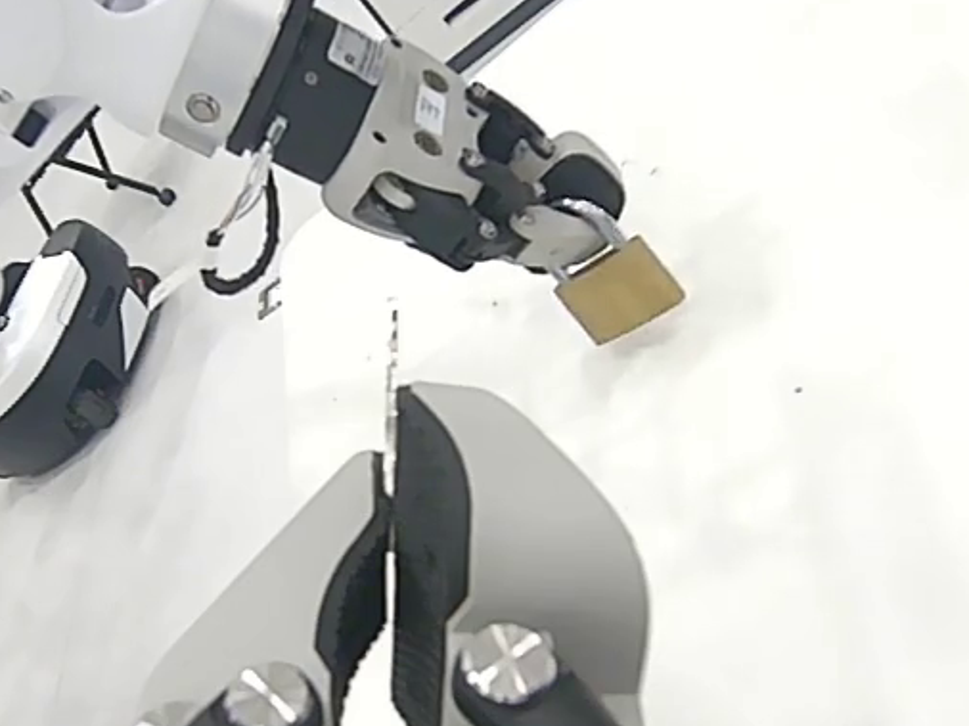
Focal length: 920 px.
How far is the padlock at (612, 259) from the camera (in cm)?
36.2
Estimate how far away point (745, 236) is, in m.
0.383
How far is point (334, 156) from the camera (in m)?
0.331
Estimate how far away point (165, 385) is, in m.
1.985
